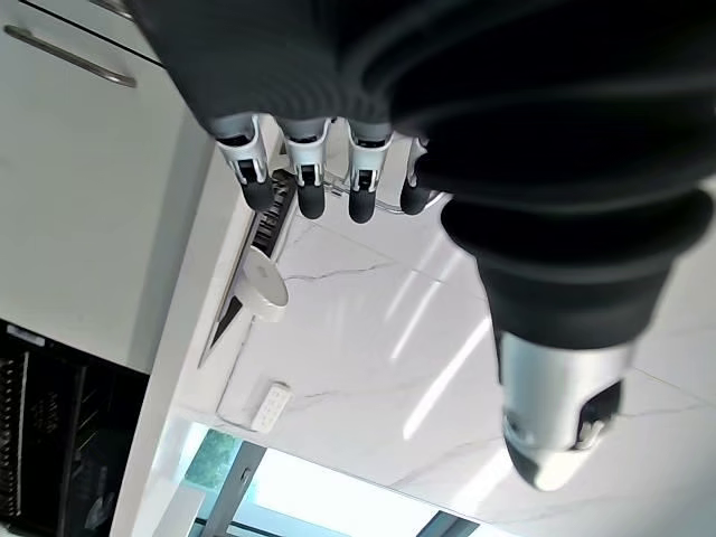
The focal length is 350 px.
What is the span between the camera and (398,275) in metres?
0.966

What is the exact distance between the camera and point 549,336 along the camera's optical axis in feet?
0.207

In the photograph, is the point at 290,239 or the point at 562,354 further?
the point at 290,239

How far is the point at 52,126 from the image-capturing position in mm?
374

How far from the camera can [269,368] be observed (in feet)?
3.650

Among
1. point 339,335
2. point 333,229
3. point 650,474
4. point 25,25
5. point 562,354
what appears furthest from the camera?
point 650,474

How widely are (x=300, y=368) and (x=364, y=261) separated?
16.56 inches

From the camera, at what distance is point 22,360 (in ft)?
1.664

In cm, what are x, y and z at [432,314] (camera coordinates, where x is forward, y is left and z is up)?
(101.5, -20.0, -7.8)

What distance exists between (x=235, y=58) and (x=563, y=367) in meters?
0.084

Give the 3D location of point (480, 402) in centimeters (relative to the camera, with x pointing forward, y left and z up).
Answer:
(114.9, -38.5, -37.7)

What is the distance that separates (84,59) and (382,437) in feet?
3.987

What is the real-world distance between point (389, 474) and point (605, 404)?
1411 millimetres

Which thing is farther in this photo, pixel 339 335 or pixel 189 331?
pixel 339 335

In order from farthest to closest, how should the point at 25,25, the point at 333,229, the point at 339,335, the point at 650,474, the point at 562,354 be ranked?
the point at 650,474, the point at 339,335, the point at 333,229, the point at 25,25, the point at 562,354

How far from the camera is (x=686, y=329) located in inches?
38.64

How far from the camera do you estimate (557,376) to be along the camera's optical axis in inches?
2.72

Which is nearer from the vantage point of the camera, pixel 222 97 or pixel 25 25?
pixel 222 97

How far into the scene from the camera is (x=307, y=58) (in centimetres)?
6.1

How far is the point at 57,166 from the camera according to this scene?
390mm

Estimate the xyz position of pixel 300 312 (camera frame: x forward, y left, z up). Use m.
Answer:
(1.023, 0.188, -0.072)

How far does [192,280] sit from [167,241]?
6.4cm

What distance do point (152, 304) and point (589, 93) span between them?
516mm
